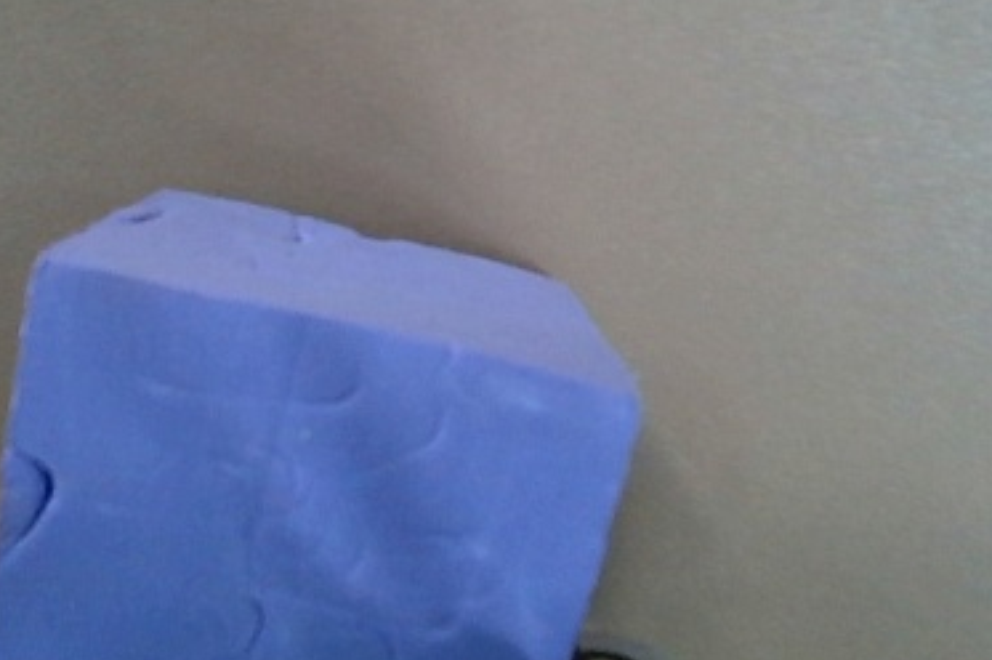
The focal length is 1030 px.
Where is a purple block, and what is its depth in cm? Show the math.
Pixel: (317, 459)
Endpoints: (0, 484), (588, 590)
Apparent size = √((588 - 0)² + (590 - 484)²) = 597 px
Physical size ≈ 5.7 cm
Depth = focal length × physical size / apparent size = 1030 × 5.7 / 597 = 9.8 cm
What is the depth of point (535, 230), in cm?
15.1
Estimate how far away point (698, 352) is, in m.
0.150
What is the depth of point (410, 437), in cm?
9.5
